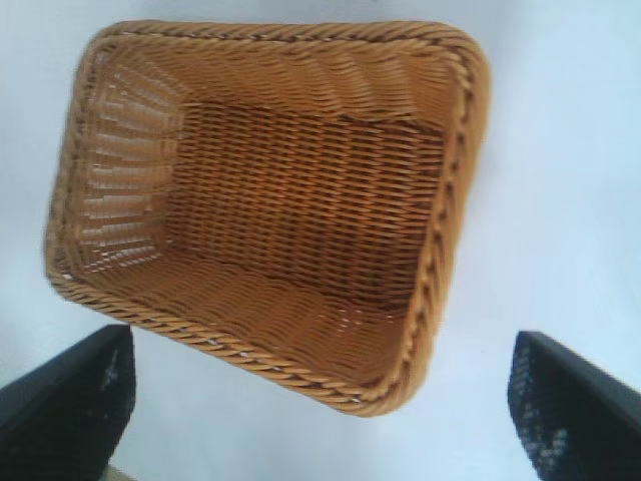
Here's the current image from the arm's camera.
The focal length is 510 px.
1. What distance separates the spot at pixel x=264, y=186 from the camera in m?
The spot at pixel x=264, y=186 sits about 0.377 metres away.
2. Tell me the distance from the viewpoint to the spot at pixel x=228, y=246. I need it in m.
It's roughly 0.389 metres from the lens.
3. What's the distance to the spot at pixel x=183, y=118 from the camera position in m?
Its depth is about 0.409 metres.
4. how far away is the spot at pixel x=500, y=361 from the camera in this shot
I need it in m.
It's about 0.303 metres away.
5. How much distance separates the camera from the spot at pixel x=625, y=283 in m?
Roughly 0.279 metres from the viewpoint.
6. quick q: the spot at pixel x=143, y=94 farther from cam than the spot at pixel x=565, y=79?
yes
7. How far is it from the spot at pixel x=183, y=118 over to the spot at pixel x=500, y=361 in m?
roughly 0.291 metres
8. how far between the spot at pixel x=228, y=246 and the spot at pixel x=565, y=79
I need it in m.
They're about 0.250 metres apart.
